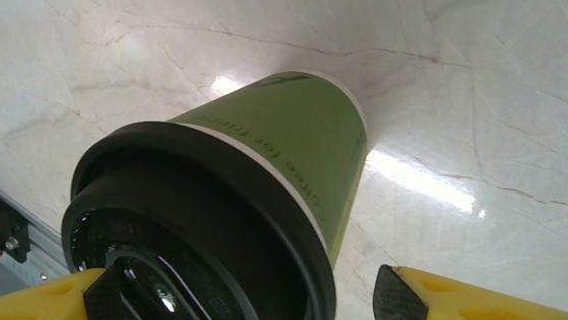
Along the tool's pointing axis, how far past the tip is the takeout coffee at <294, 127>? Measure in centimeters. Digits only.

4.7

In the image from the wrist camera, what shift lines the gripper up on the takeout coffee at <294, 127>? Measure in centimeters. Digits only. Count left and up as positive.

(-1.6, 2.0)

